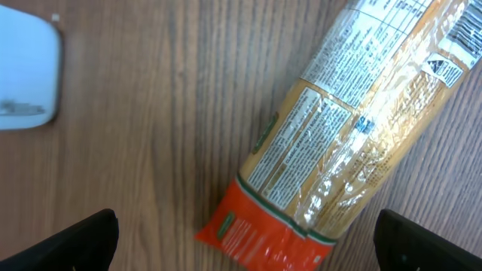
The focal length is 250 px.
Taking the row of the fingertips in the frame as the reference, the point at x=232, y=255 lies below it.
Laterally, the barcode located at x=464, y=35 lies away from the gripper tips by 11.9 centimetres right.
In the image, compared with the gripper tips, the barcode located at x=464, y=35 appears higher.
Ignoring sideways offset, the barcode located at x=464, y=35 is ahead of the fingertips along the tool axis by 7.0 centimetres.
